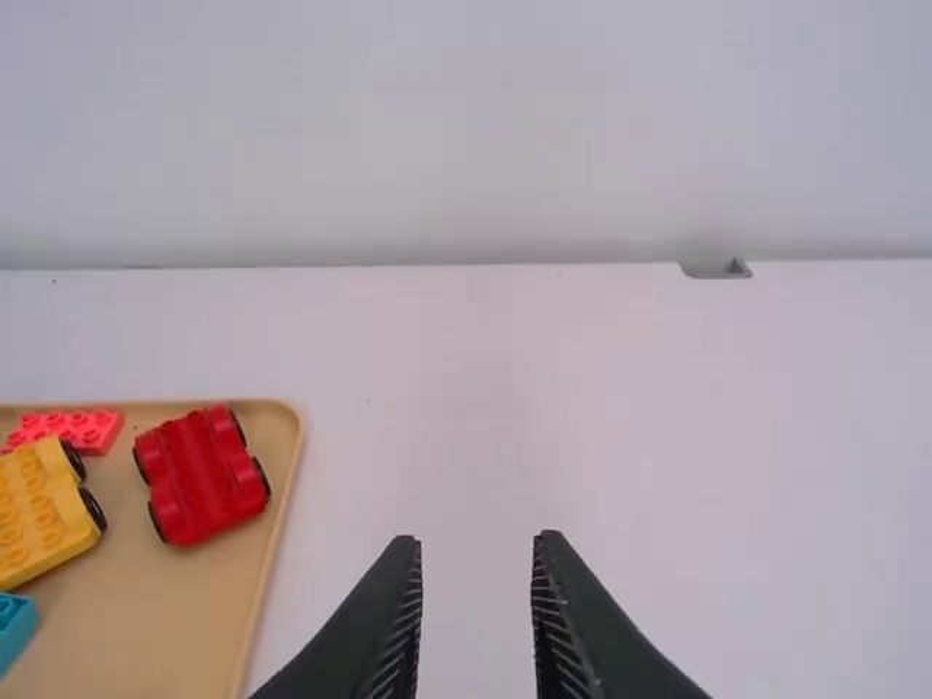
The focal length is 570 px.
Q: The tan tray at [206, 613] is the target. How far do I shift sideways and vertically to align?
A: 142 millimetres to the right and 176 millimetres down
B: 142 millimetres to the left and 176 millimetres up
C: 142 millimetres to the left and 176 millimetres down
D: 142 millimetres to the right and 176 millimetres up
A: C
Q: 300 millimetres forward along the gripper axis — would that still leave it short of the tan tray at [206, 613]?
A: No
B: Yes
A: A
